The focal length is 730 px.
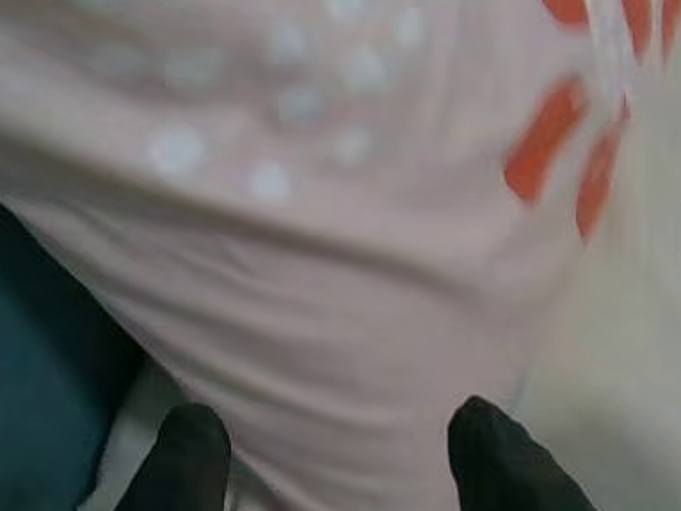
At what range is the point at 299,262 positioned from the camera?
0.221 m

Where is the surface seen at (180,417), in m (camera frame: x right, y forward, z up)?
(-0.022, 0.096, -0.022)

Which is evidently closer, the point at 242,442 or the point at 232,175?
the point at 232,175

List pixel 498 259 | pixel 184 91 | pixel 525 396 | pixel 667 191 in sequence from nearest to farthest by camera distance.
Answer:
pixel 184 91 < pixel 498 259 < pixel 525 396 < pixel 667 191

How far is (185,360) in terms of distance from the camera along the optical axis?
0.254 metres

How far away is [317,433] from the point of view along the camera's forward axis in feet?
0.887

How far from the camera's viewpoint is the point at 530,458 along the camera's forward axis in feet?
0.284

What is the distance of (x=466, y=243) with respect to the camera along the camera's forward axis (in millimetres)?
251

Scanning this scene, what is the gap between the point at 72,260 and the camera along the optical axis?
0.757 feet

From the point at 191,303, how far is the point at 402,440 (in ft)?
0.342

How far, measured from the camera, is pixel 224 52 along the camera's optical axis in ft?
0.592

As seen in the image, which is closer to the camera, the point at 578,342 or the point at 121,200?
the point at 121,200

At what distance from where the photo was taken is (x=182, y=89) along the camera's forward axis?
18.2 cm

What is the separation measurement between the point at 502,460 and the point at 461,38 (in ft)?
0.552

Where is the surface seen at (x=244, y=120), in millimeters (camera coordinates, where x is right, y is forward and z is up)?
(-26, 192, 35)

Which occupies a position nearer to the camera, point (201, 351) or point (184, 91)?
point (184, 91)

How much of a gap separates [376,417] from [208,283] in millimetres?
87

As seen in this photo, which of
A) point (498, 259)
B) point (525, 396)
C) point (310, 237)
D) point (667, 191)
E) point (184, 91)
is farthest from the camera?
point (667, 191)

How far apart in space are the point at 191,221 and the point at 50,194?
0.042m

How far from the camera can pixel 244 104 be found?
0.624 ft

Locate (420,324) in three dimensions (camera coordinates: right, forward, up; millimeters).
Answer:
(28, 253, -25)

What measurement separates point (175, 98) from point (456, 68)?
0.091 m

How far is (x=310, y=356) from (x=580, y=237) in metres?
0.165
